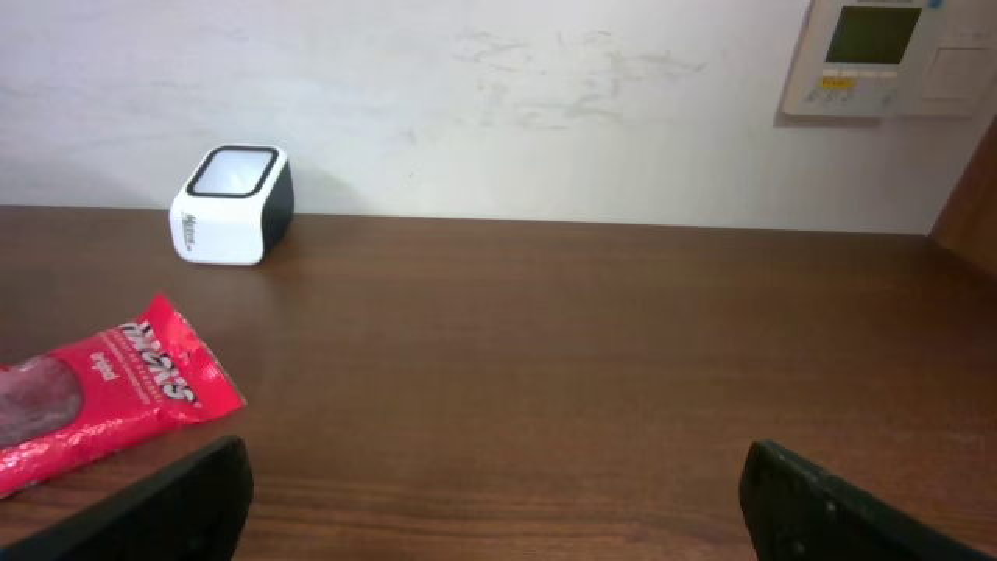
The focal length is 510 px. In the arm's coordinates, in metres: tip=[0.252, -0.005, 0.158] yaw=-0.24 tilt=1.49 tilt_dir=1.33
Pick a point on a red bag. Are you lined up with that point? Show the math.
Red bag: pixel (136, 382)
Going straight down, the gripper lands: below the picture
Gap right in the picture ≈ -0.220 m
Gap up in the picture ≈ 0.174 m
Picture right, in the arm's axes = (cos(yaw), sin(yaw)) = (cos(-0.24), sin(-0.24)) = (0.971, -0.238)
Picture up, in the arm's axes = (-sin(yaw), cos(yaw)) = (0.238, 0.971)
Move = gap right × picture right + gap up × picture up = -0.220 × (0.971, -0.238) + 0.174 × (0.238, 0.971) = (-0.172, 0.221) m
New position = tip + move = (0.252, -0.005) + (-0.172, 0.221) = (0.080, 0.216) m
Distance to move = √((-0.172)² + 0.221²) = 0.280 m
Lined up (within 0.02 m)? 0.280 ≥ 0.02, so no
